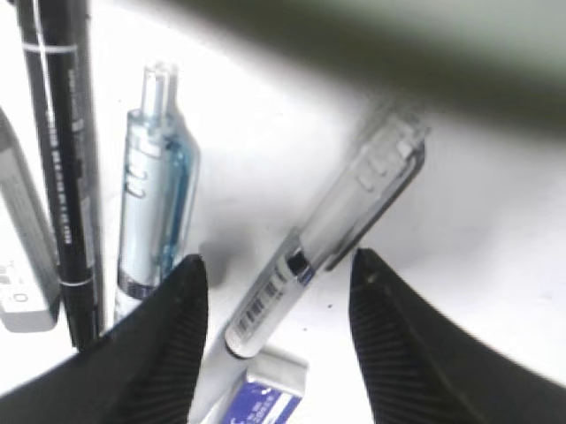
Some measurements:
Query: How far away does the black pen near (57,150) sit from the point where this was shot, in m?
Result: About 0.099 m
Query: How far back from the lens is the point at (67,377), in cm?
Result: About 6.6 cm
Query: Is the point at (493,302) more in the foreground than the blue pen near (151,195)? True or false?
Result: False
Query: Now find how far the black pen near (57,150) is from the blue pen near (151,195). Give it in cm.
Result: About 2.3 cm
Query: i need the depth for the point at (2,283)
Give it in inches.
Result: About 4.5 in
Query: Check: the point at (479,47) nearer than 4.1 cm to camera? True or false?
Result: False
